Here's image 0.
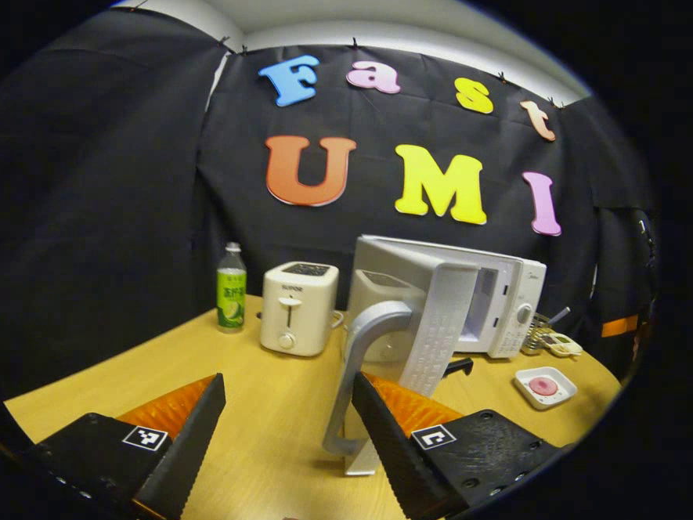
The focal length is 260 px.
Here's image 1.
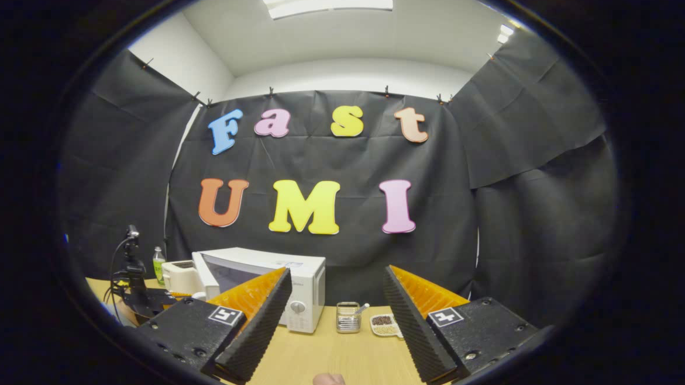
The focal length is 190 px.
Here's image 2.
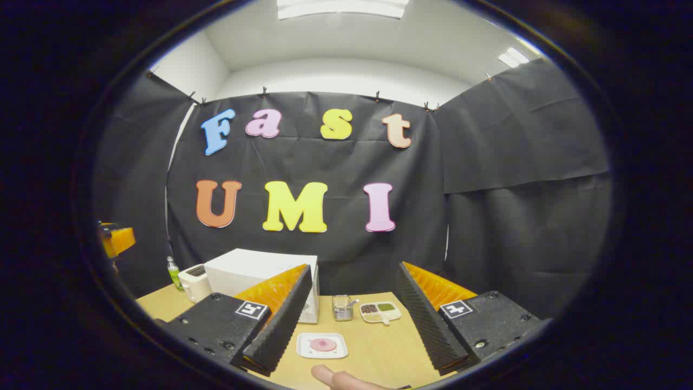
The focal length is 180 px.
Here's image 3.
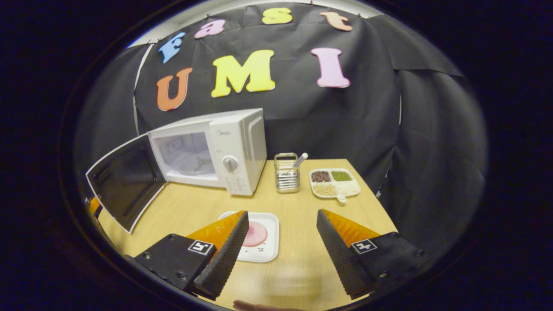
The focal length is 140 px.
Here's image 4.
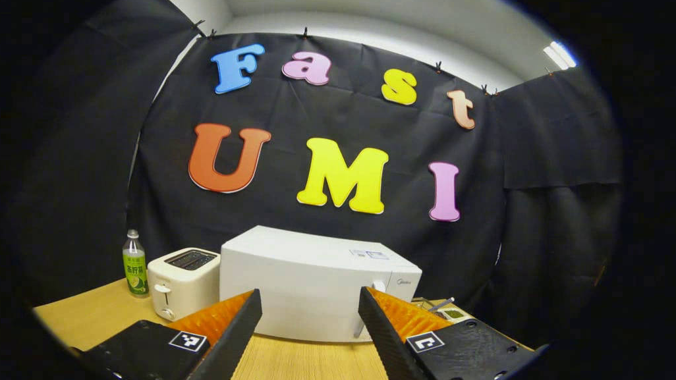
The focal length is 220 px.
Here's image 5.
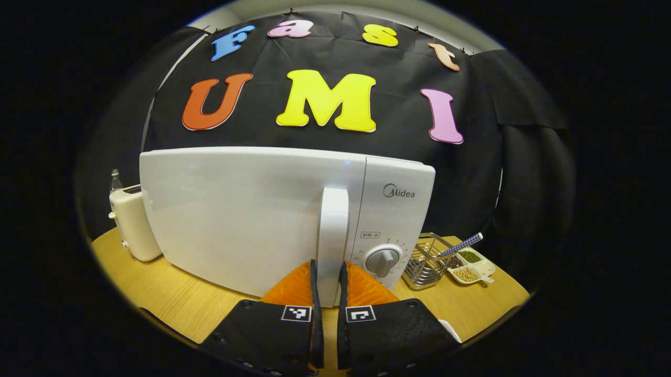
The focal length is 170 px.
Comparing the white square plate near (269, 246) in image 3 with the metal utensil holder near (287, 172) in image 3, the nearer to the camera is the white square plate.
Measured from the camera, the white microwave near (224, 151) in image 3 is 0.332 m away.
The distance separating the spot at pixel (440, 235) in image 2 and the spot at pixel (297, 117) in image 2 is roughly 1.275 m.
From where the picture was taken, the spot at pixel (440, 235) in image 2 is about 1.000 m away.
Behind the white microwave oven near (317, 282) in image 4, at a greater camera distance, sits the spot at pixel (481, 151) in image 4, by 0.635 m.
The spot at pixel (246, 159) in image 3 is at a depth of 0.361 m.
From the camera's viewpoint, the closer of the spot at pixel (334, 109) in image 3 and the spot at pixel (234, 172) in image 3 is the spot at pixel (234, 172) in image 3.
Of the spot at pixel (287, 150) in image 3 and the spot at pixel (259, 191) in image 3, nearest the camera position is the spot at pixel (259, 191) in image 3.
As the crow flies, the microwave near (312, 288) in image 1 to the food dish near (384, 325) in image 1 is 0.309 m.
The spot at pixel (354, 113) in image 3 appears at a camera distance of 0.661 m.
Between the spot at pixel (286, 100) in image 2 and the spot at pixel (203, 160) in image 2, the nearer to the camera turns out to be the spot at pixel (203, 160) in image 2.
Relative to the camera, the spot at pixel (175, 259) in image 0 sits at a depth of 0.735 m.
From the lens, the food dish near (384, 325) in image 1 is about 0.461 m away.
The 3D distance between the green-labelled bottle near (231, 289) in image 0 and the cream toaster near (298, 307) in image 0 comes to 0.151 m.
